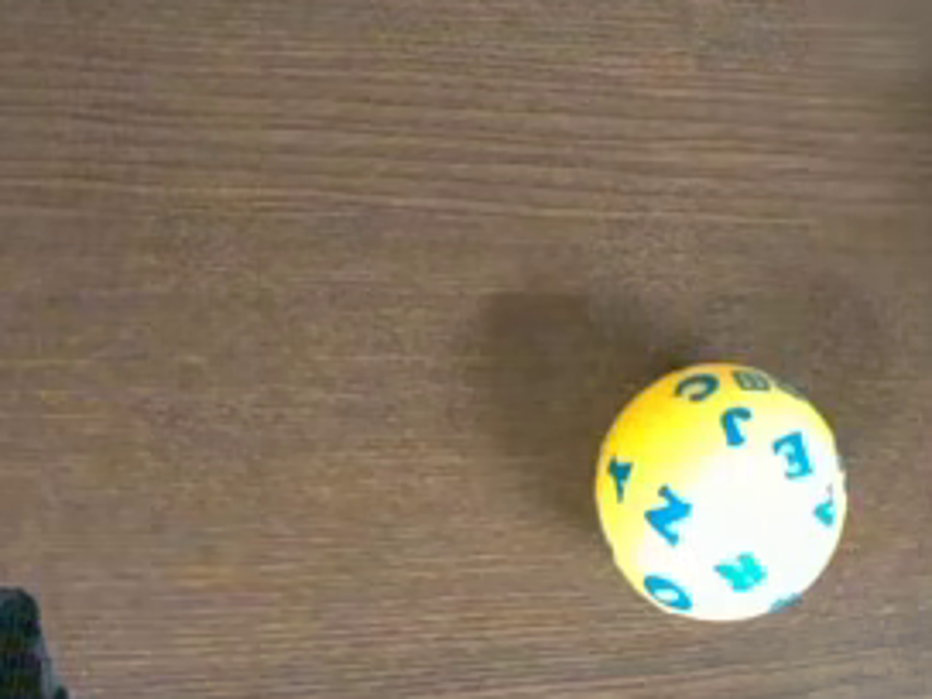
Q1. From this vantage point, how far off is the ball @ (721, 488)?
A) 21.0 inches
B) 10.6 inches
C) 41.4 inches
D) 81.9 inches
A1. B

Q2. Is the breadth of the ball @ (721, 488) smaller than 6 inches?
A) Yes
B) No
A2. A

